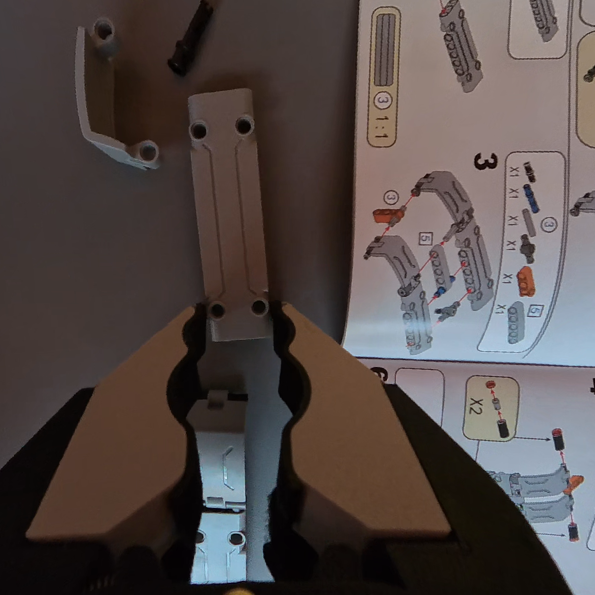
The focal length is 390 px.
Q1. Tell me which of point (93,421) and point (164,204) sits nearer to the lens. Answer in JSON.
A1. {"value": "point (93,421)"}

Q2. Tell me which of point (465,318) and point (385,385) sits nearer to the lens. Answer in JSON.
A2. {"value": "point (385,385)"}

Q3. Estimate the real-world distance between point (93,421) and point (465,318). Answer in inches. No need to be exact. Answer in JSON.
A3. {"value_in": 5}

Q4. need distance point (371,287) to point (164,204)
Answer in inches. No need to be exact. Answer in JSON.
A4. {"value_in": 3}

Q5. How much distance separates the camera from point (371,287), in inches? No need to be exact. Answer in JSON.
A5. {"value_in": 6}

